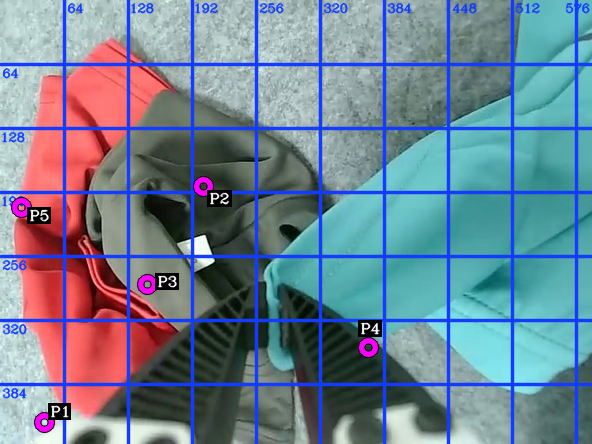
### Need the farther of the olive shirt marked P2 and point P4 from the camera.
The olive shirt marked P2 is more distant.

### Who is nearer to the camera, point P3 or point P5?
Point P3 sits closer.

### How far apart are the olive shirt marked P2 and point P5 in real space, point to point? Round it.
I'd say 16 cm.

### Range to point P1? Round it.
Estimated at 32 cm.

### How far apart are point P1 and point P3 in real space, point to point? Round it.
Around 22 cm, point to point.

